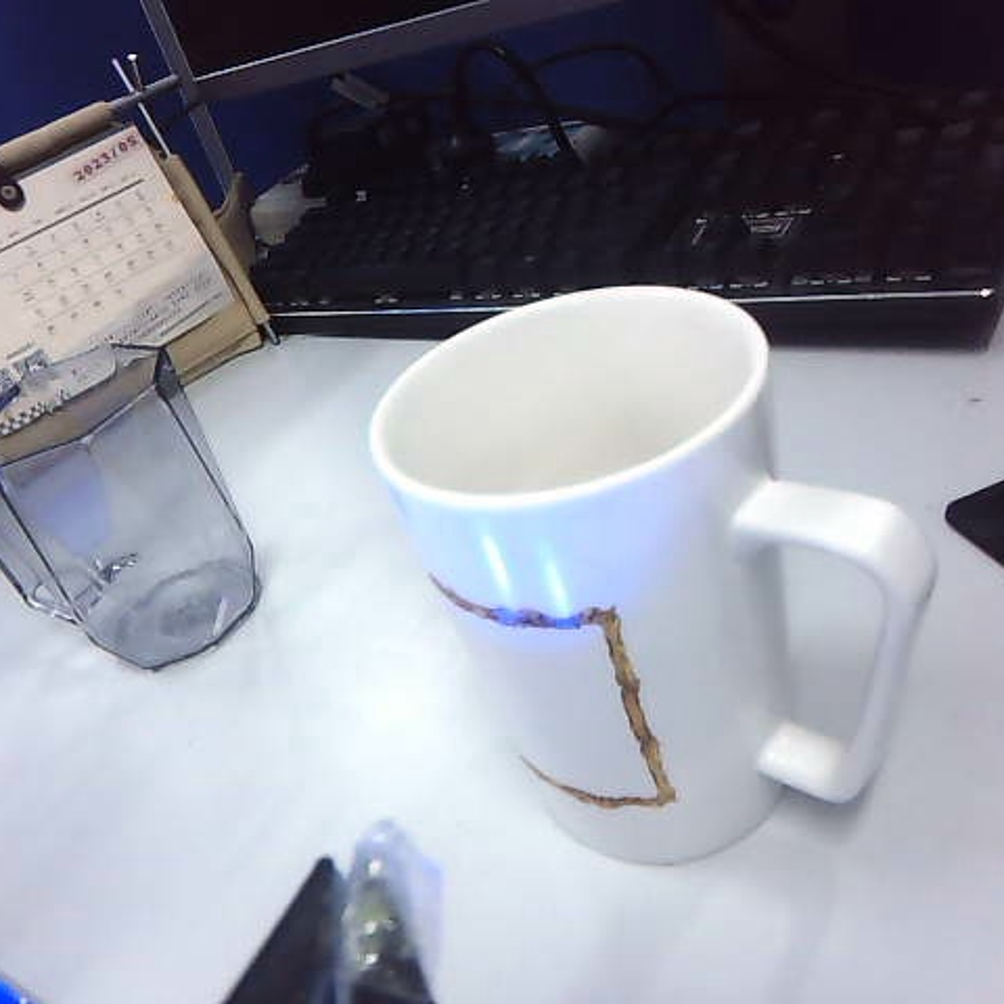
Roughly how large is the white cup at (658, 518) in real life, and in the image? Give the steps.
Actual span ~ 12.4 cm
Endpoints: (554, 299), (784, 785)
Span in pixels = sqrt((784 - 554)**2 + (785 - 299)**2) = 538 px
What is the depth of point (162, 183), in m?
0.55
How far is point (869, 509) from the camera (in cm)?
16.6
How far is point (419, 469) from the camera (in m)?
0.21
